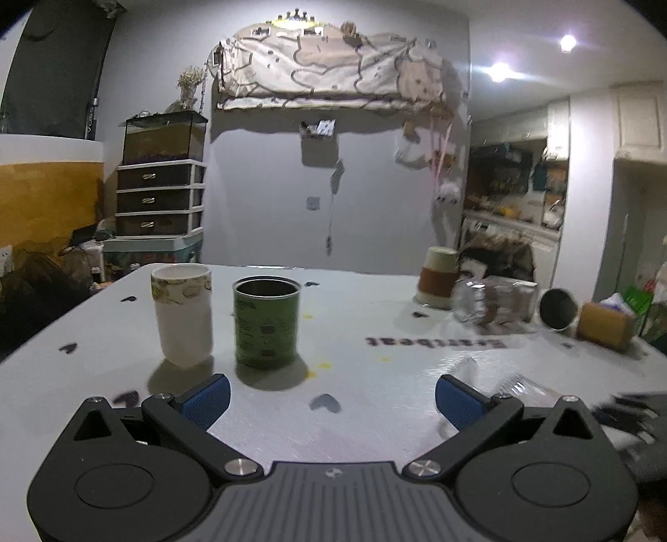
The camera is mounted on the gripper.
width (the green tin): 66 mm
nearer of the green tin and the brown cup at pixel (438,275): the green tin
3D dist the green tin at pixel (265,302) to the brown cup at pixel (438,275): 350 mm
